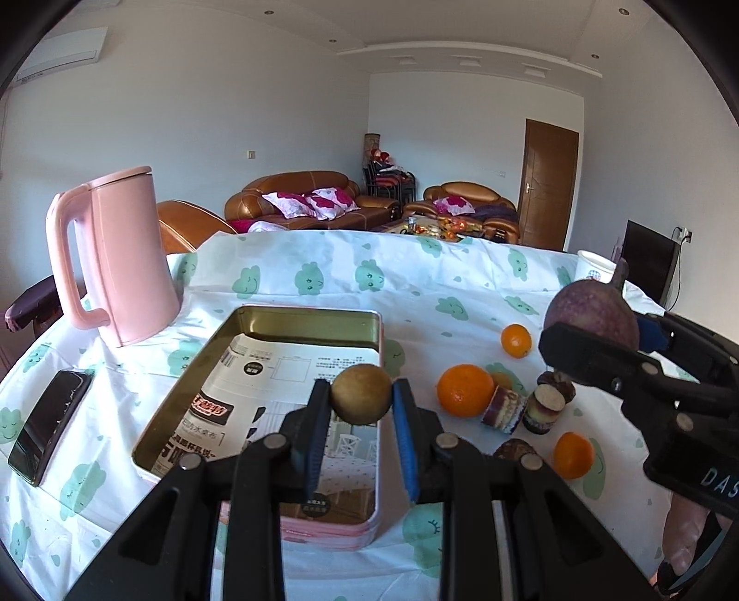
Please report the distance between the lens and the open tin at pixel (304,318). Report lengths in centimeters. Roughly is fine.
approx. 28 cm

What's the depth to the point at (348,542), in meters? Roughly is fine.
approx. 0.11 m

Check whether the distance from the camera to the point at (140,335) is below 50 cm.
yep

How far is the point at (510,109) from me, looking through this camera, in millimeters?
approx. 2976 mm

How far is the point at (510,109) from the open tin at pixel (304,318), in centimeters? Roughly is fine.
approx. 474 cm

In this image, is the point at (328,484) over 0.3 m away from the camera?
nope

